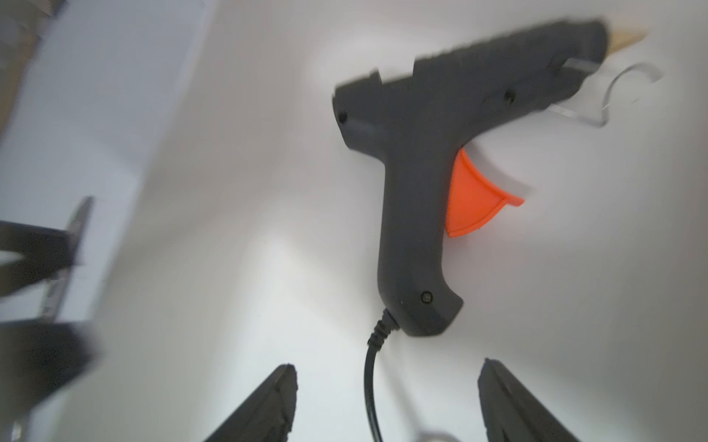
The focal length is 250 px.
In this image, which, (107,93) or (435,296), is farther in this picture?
(107,93)

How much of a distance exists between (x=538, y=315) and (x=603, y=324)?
1.20 inches

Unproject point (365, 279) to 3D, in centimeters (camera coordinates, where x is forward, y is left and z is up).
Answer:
(15.1, -0.4, -3.0)

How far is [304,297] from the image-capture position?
0.504 ft

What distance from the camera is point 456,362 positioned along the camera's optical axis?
0.139 meters

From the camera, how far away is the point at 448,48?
144 millimetres

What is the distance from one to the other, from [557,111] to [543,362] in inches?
4.97

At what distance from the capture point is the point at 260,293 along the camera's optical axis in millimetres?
158

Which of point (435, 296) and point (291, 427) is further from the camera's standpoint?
point (435, 296)

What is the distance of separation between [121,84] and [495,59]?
0.293m

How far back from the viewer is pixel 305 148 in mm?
162

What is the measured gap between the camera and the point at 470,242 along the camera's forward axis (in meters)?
0.140

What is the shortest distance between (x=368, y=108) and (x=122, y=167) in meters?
0.208

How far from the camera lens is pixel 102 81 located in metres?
0.223

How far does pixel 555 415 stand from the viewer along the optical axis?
0.129 m

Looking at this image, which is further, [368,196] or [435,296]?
[368,196]

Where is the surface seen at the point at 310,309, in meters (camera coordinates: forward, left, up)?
(0.152, 0.030, -0.048)
